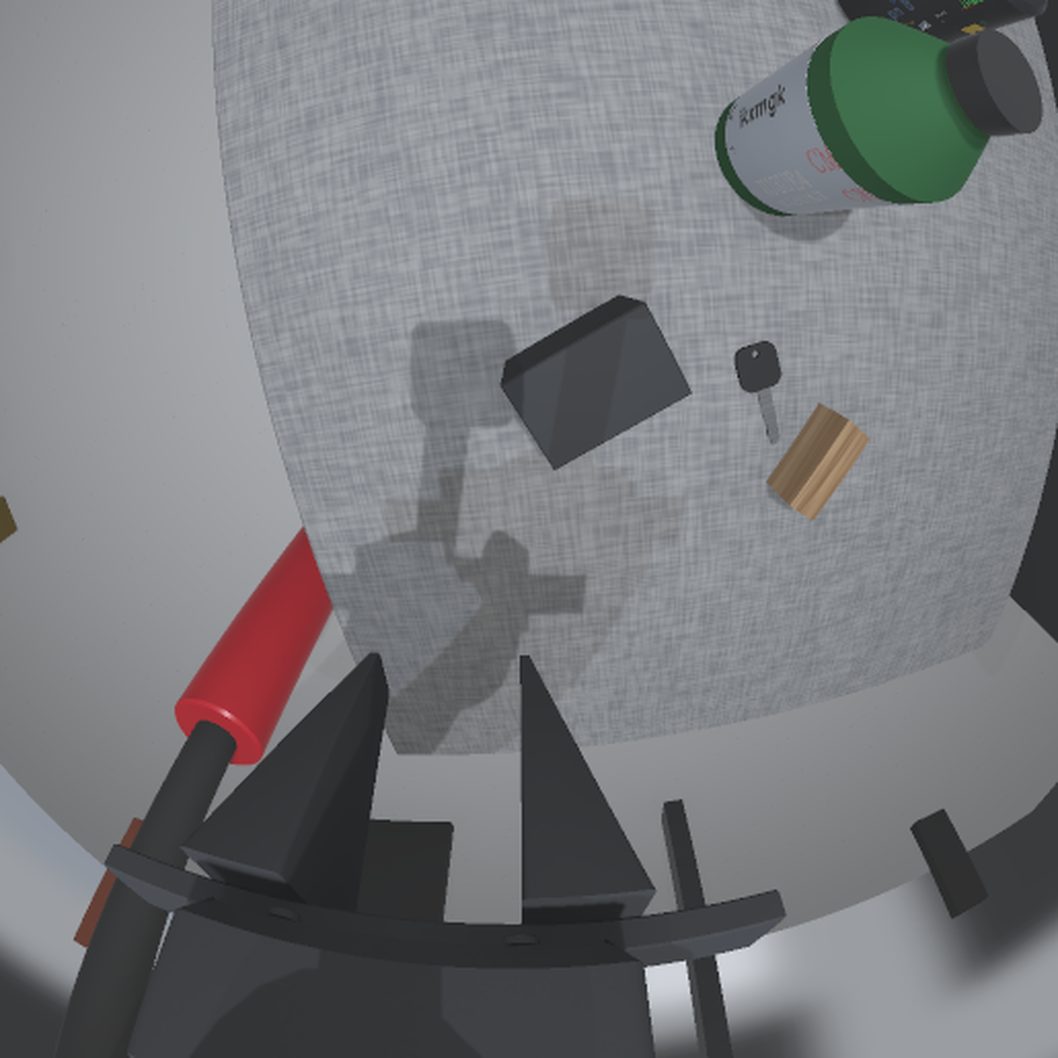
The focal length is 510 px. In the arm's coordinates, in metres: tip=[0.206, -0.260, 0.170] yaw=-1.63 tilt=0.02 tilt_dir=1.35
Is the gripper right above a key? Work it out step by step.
Key: pixel (761, 379)
Going straight down, the gripper lands at: (490, 453)
Gap right in the image ≈ 0.143 m
Gap up in the image ≈ 0.044 m
Image right, in the arm's axes = (cos(yaw), sin(yaw)) = (cos(-1.63), sin(-1.63)) = (-0.059, -0.998)
Image up, in the arm's axes = (-sin(yaw), cos(yaw)) = (0.998, -0.059)
Move = gap right × image right + gap up × image up = 0.143 × (-0.059, -0.998) + 0.044 × (0.998, -0.059) = (0.035, -0.145) m
New position = tip + move = (0.206, -0.260) + (0.035, -0.145) = (0.241, -0.405) m
Distance to move = √(0.035² + (-0.145)²) = 0.149 m
Lined up (within 0.02 m)? 0.149 ≥ 0.02, so no
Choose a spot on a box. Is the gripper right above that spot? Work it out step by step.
Box: pixel (594, 379)
Going straight down, the gripper lands at: (490, 453)
Gap right in the image ≈ 0.045 m
Gap up in the image ≈ 0.052 m
Image right, in the arm's axes = (cos(yaw), sin(yaw)) = (cos(-1.63), sin(-1.63)) = (-0.059, -0.998)
Image up, in the arm's axes = (-sin(yaw), cos(yaw)) = (0.998, -0.059)
Move = gap right × image right + gap up × image up = 0.045 × (-0.059, -0.998) + 0.052 × (0.998, -0.059) = (0.049, -0.048) m
New position = tip + move = (0.206, -0.260) + (0.049, -0.048) = (0.255, -0.308) m
Distance to move = √(0.049² + (-0.048)²) = 0.069 m
Lined up (within 0.02 m)? 0.069 ≥ 0.02, so no
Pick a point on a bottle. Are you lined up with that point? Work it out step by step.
Bottle: pixel (874, 120)
Going straight down, the gripper lands at: (490, 453)
Gap right in the image ≈ 0.122 m
Gap up in the image ≈ 0.150 m
Image right, in the arm's axes = (cos(yaw), sin(yaw)) = (cos(-1.63), sin(-1.63)) = (-0.059, -0.998)
Image up, in the arm's axes = (-sin(yaw), cos(yaw)) = (0.998, -0.059)
Move = gap right × image right + gap up × image up = 0.122 × (-0.059, -0.998) + 0.150 × (0.998, -0.059) = (0.143, -0.131) m
New position = tip + move = (0.206, -0.260) + (0.143, -0.131) = (0.349, -0.391) m
Distance to move = √(0.143² + (-0.131)²) = 0.194 m
Lined up (within 0.02 m)? 0.194 ≥ 0.02, so no
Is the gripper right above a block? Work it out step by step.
Block: pixel (818, 461)
Going straight down, the gripper lands at: (490, 453)
Gap right in the image ≈ 0.171 m
Gap up in the image ≈ 0.007 m
Image right, in the arm's axes = (cos(yaw), sin(yaw)) = (cos(-1.63), sin(-1.63)) = (-0.059, -0.998)
Image up, in the arm's axes = (-sin(yaw), cos(yaw)) = (0.998, -0.059)
Move = gap right × image right + gap up × image up = 0.171 × (-0.059, -0.998) + 0.007 × (0.998, -0.059) = (-0.003, -0.171) m
New position = tip + move = (0.206, -0.260) + (-0.003, -0.171) = (0.203, -0.431) m
Distance to move = √((-0.003)² + (-0.171)²) = 0.171 m
Lined up (within 0.02 m)? 0.171 ≥ 0.02, so no
